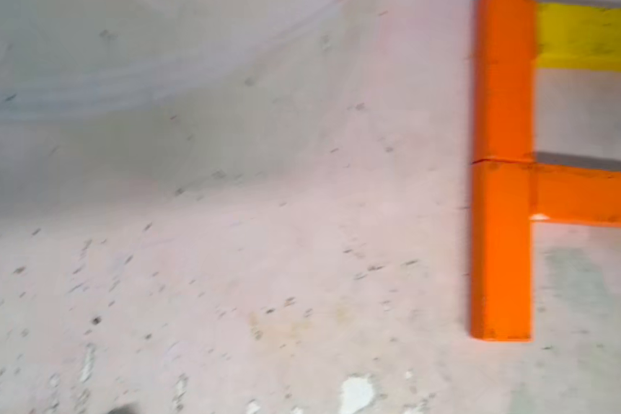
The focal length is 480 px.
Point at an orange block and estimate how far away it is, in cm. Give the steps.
Location: (576, 195)
Edges: (599, 226), (604, 171)
Size in the image = sqrt((604 - 599)^2 + (226 - 171)^2) = 55 px
Actual size: about 2.9 cm
Distance = focal length * actual size / size in the image = 480 * 2.9 / 55 = 25.3 cm
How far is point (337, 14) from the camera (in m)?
0.257
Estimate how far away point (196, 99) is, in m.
0.241
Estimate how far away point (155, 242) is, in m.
0.234
